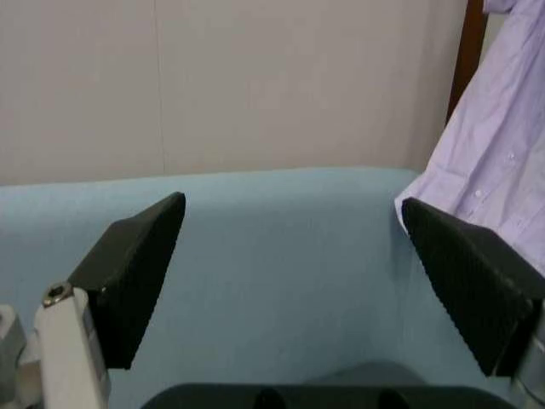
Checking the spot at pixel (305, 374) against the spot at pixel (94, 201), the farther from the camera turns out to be the spot at pixel (305, 374).
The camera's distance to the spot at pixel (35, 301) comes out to 0.47 metres.
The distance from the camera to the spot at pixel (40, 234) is 0.46 metres.
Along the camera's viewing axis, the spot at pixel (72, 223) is 0.47 metres out.
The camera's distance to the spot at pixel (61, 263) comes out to 0.47 metres.
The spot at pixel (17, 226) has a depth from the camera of 0.45 metres.
